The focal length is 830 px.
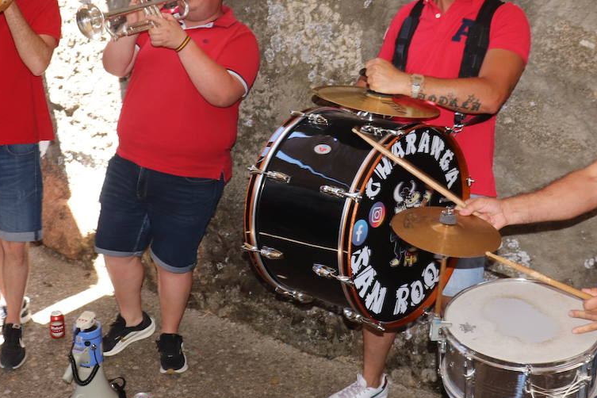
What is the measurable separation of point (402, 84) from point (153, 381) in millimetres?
1940

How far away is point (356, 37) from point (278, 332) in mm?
1589

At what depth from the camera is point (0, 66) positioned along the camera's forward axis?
12.2 ft

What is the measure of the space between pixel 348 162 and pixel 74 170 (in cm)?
249

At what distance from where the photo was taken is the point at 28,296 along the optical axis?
4.69 metres

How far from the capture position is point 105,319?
455cm

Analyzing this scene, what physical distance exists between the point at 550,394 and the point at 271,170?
3.95ft

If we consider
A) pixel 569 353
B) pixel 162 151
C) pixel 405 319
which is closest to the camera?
pixel 569 353

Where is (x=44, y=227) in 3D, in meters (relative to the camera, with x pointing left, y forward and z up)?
(1.61, 5.19, -0.19)

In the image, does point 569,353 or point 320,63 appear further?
point 320,63

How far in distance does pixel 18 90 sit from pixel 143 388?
1520 mm

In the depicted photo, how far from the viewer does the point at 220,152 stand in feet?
12.6

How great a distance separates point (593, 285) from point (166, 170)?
6.16 ft

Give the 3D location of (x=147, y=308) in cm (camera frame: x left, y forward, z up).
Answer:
(85, 466, -61)

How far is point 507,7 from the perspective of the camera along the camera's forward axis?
3228mm

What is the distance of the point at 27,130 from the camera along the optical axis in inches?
151

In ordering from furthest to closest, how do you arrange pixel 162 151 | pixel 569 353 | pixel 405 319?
1. pixel 162 151
2. pixel 405 319
3. pixel 569 353

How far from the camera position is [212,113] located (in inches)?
147

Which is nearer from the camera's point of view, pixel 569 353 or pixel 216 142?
pixel 569 353

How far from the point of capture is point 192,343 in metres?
4.34

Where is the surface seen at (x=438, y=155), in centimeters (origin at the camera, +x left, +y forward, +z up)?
(-51, 309, 16)

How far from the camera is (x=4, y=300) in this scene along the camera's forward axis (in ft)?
14.1

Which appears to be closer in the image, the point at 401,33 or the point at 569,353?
the point at 569,353
